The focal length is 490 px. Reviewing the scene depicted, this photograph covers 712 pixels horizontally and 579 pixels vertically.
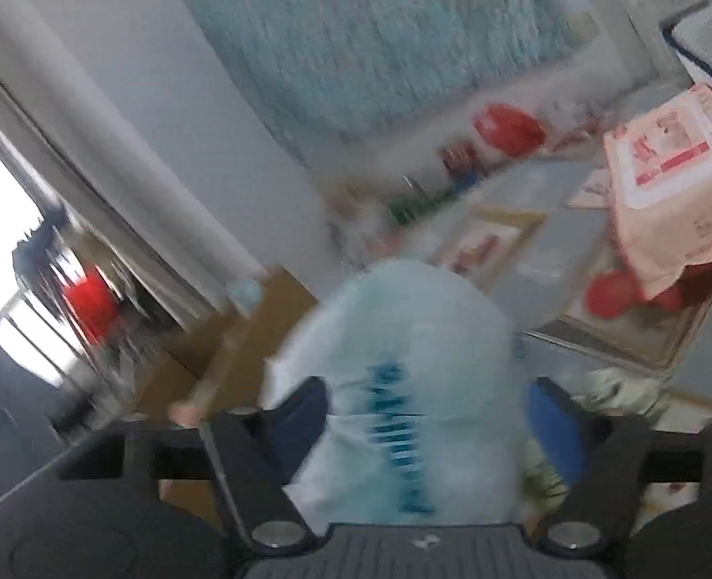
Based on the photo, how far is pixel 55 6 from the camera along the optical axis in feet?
4.514

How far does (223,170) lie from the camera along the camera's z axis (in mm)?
1750

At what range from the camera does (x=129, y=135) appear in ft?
4.986

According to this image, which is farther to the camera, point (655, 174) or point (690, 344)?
point (655, 174)

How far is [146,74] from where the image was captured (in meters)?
1.603

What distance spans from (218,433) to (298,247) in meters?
1.823

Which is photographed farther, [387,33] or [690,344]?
[387,33]

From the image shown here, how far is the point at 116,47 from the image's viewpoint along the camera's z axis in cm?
153.4

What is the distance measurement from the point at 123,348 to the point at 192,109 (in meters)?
1.037

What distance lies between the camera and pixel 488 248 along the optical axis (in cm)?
49.2

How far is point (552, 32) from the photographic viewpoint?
4.731ft

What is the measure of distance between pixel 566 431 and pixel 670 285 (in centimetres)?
21.1

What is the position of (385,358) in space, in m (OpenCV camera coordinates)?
(0.017, 0.040, 0.288)

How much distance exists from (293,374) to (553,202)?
1.014 feet

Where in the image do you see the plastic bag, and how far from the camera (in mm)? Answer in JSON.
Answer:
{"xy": [406, 391], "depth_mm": 267}

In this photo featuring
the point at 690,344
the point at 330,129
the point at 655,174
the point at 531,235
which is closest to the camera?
the point at 690,344

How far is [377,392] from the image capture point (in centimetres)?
27.3

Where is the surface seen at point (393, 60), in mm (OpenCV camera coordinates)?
(118, -827, 1680)
